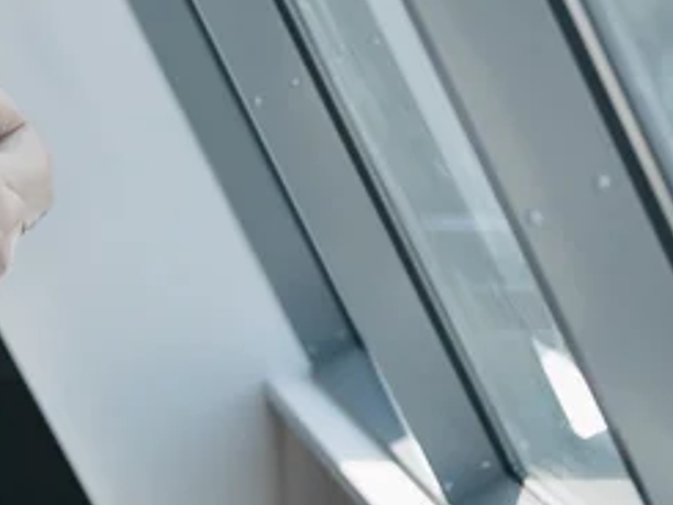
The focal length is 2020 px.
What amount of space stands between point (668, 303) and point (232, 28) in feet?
8.93

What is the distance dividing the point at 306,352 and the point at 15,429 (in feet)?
7.69

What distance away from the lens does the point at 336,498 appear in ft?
13.7

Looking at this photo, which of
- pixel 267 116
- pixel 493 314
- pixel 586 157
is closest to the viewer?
pixel 586 157

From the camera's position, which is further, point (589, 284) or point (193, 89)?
point (193, 89)

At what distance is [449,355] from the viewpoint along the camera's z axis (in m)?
3.62

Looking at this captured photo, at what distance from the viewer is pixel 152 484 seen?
4.92 metres

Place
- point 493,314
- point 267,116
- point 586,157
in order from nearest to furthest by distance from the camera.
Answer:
1. point 586,157
2. point 493,314
3. point 267,116

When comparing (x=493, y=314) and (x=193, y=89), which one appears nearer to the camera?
(x=493, y=314)

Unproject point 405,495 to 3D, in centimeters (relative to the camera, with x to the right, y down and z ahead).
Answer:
(12, 42, 356)

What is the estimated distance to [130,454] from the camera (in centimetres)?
492

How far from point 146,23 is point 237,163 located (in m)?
0.40

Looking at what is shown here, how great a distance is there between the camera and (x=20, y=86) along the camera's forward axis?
4833 millimetres

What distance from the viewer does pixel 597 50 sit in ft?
5.75

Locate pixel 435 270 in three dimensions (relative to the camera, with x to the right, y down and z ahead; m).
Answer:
(0.18, 0.03, 3.70)

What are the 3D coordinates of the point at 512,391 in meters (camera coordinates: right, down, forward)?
(0.29, 0.23, 3.38)

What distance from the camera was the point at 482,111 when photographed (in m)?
1.84

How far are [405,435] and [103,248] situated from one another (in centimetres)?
116

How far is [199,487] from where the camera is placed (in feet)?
16.2

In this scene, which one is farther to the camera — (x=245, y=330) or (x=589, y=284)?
(x=245, y=330)

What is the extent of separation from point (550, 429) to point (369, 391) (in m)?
1.39

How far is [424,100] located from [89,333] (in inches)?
71.6

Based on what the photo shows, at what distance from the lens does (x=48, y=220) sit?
4.87 meters
